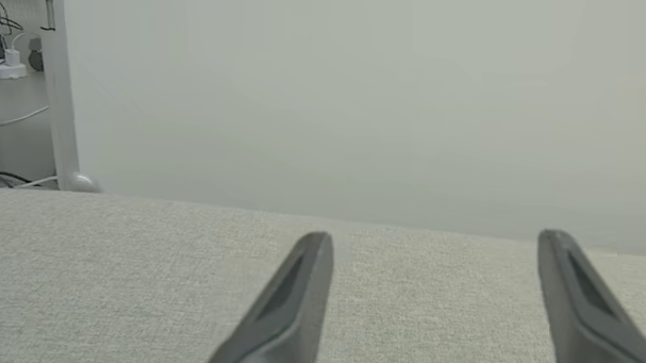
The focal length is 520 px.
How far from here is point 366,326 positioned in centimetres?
31.7

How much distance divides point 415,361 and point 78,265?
22.4 centimetres

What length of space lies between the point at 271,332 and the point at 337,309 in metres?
0.26

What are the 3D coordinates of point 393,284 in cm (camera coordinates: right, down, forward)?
(4.9, 7.3, 36.1)

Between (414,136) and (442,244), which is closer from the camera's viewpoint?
(442,244)

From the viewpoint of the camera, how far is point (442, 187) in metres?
0.69

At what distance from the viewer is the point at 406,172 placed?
0.68 m

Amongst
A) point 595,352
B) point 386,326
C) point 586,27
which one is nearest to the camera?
point 595,352

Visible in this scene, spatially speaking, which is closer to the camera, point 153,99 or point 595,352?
point 595,352

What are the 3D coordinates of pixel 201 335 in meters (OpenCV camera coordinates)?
(-0.068, 0.087, 0.304)

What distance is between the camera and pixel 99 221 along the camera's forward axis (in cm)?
41.6

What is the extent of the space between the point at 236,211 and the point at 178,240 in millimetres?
70

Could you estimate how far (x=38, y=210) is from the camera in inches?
17.07

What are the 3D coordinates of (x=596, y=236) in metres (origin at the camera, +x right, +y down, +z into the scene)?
(0.390, 0.078, 0.691)

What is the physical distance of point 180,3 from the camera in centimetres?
62.7

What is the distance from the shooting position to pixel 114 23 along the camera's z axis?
64.7cm

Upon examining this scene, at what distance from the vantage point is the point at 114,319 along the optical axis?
0.31m

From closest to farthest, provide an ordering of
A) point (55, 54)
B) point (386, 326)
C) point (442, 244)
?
point (386, 326) → point (442, 244) → point (55, 54)

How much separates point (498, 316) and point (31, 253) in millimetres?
313

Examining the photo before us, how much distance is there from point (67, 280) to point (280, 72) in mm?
375

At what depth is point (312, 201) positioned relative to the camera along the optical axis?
0.72 m

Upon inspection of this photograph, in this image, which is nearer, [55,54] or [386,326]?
[386,326]

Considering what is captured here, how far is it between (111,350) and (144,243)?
0.368ft
